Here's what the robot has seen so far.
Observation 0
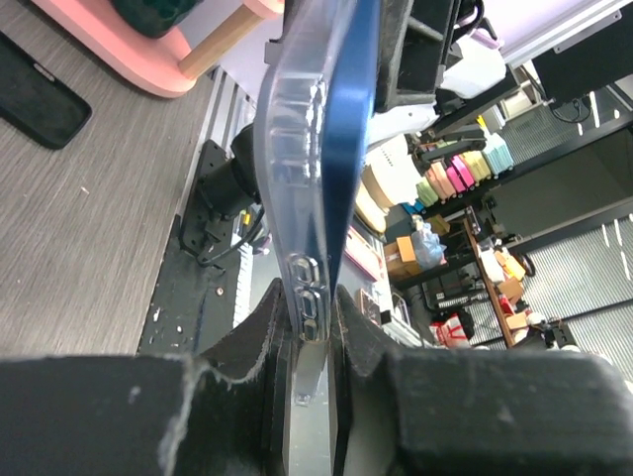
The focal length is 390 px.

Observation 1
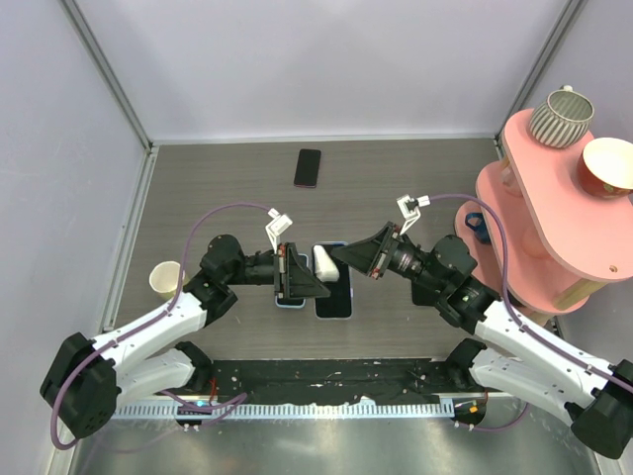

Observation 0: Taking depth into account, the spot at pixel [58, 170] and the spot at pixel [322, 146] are 37.5 centimetres apart.
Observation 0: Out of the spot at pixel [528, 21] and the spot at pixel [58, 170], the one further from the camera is the spot at pixel [528, 21].
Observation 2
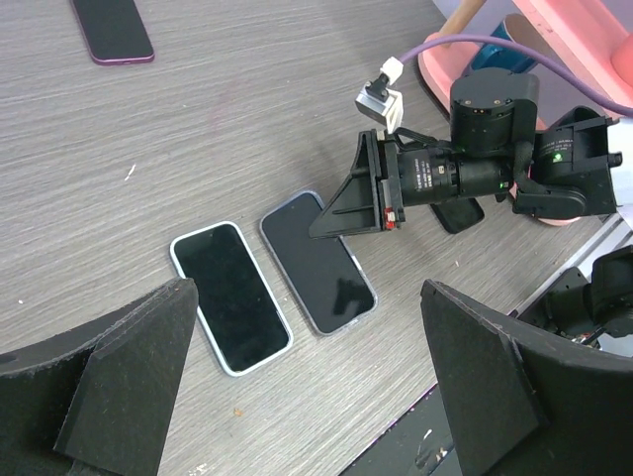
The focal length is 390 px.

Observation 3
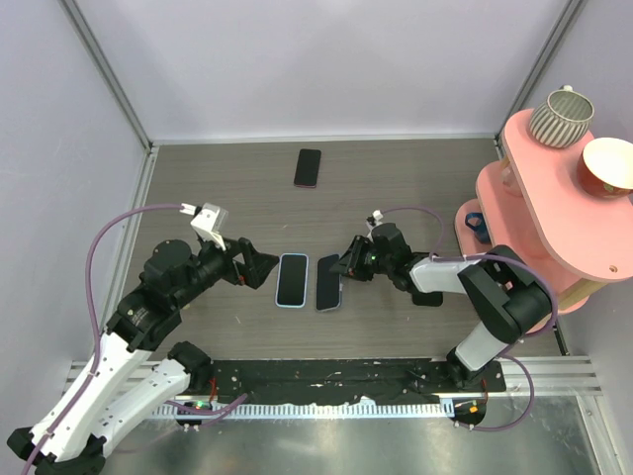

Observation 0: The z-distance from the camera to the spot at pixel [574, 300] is 376.7 centimetres.
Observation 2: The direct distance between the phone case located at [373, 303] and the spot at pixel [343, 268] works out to 5.2 centimetres.
